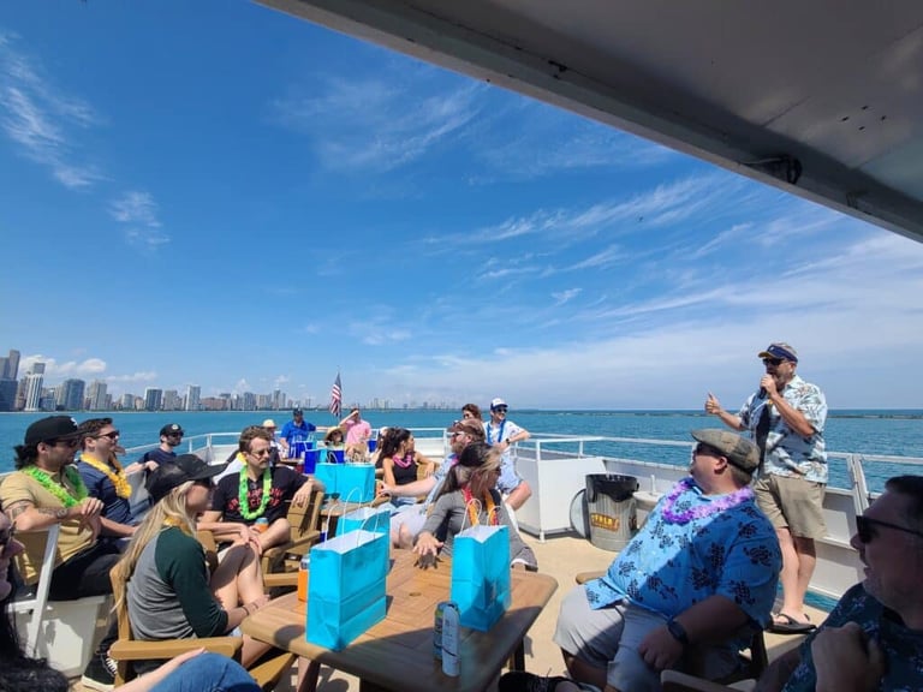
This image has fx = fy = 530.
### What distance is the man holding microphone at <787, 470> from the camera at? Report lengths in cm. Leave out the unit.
324.3

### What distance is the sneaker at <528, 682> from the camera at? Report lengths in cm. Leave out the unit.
194.9

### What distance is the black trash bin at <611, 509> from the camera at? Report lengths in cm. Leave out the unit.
500.2

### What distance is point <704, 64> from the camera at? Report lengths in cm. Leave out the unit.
166.7

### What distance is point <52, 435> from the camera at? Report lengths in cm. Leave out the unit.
304.7

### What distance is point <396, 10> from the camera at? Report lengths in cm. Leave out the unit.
144.7

